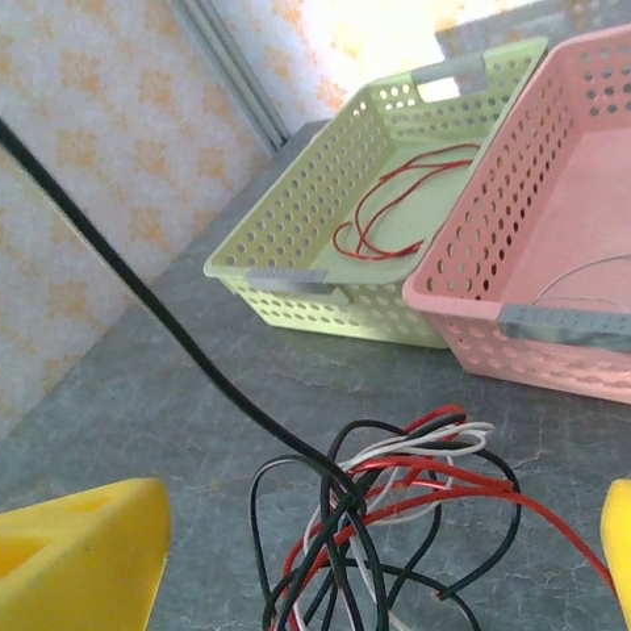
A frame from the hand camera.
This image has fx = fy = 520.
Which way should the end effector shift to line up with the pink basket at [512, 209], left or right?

That's right.

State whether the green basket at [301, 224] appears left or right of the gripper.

The answer is left.

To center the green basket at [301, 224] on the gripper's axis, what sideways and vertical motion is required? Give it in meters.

Go 0.080 m left and 0.067 m down.

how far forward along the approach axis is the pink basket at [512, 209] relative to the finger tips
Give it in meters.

0.298 m from the fingertips.

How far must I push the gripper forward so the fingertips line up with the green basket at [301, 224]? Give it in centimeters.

Around 40.9 cm forward.

